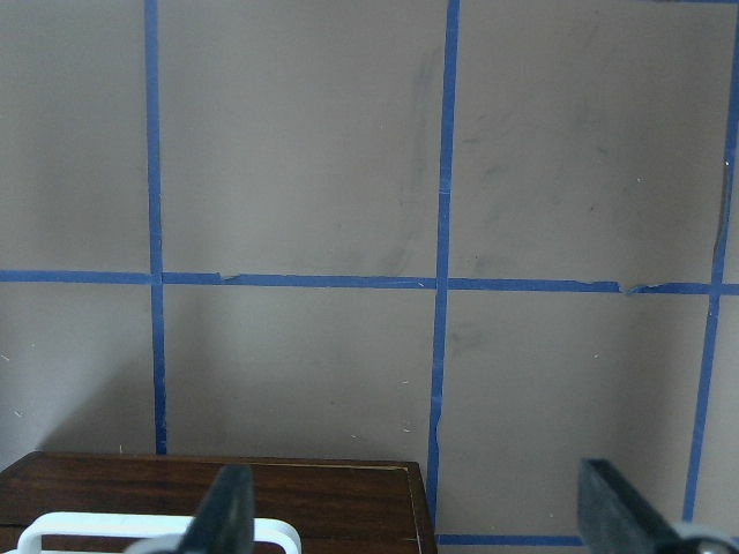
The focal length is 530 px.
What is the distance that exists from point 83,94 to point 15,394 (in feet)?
0.877

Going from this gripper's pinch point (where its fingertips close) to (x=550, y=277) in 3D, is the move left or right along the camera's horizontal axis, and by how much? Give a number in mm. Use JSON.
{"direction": "right", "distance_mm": 138}

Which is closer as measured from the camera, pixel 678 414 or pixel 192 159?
pixel 192 159

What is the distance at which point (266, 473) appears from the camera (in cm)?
44.6

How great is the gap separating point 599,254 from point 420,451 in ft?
0.765

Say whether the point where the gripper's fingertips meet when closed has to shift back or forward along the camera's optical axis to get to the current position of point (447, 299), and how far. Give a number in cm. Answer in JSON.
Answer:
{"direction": "forward", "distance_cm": 30.0}

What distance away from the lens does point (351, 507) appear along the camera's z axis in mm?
403

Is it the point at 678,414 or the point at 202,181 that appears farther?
the point at 678,414

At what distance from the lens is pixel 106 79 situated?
0.432 metres

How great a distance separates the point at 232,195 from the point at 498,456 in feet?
1.071

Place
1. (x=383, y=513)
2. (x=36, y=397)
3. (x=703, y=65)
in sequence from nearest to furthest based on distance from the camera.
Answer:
(x=383, y=513)
(x=703, y=65)
(x=36, y=397)

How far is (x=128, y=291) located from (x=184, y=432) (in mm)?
134

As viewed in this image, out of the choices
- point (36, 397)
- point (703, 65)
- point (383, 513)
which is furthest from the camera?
point (36, 397)

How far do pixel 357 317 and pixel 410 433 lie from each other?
0.378ft

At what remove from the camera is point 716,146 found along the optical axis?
0.444m

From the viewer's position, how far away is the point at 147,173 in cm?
44.3

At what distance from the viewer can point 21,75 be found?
431mm

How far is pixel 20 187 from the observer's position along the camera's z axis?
0.443m

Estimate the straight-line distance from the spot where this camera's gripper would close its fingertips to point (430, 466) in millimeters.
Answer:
343

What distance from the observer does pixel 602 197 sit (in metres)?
0.449

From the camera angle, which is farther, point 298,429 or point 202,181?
point 298,429

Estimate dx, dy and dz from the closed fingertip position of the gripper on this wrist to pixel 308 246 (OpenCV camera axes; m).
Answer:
(-0.068, -0.083, 0.293)

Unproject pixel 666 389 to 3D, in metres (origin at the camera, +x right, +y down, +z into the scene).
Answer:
(0.258, 0.103, 0.473)

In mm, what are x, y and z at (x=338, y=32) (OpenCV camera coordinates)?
(-30, -194, 429)

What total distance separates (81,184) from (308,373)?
0.814 feet

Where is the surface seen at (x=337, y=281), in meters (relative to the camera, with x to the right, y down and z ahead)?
(-0.033, 0.006, 0.457)

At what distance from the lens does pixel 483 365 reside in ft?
1.536
